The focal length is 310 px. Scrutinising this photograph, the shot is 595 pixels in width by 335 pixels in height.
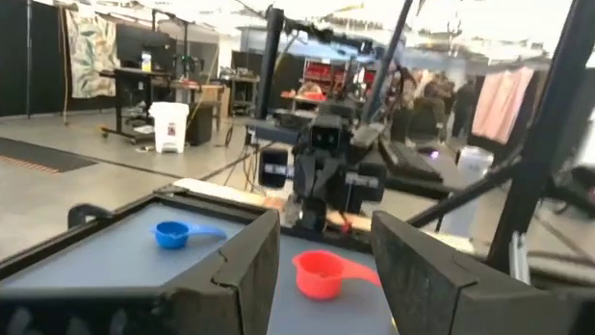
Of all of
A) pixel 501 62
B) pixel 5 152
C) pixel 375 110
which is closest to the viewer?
pixel 375 110

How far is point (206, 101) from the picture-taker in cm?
455.7

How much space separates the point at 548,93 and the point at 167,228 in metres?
0.682

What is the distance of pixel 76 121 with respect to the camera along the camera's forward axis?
4859 mm

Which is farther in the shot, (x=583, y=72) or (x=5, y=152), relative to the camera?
(x=5, y=152)

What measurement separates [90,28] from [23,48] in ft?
3.372

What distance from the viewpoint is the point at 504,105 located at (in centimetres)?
418.8

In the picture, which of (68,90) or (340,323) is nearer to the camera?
(340,323)

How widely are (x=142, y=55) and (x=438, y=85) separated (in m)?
3.954

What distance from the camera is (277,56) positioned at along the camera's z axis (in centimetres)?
113.2

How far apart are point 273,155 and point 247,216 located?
258mm

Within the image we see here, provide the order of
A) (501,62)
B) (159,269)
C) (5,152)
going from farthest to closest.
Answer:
1. (501,62)
2. (5,152)
3. (159,269)

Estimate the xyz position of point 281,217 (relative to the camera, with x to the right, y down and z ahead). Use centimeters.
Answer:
(-3.5, 10.9, 68.5)

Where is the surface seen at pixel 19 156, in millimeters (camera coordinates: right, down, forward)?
(-2845, -113, 3165)

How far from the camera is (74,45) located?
15.989ft

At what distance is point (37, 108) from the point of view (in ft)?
15.163

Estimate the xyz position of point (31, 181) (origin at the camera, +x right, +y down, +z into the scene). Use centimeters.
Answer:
(-230.2, 12.1, 267.0)

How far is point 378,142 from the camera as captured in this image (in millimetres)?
1333

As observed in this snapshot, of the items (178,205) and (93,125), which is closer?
(178,205)

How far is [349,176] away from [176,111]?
12.919ft

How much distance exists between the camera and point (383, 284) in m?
0.094

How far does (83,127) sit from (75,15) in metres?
1.808

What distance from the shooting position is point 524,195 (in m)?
0.531
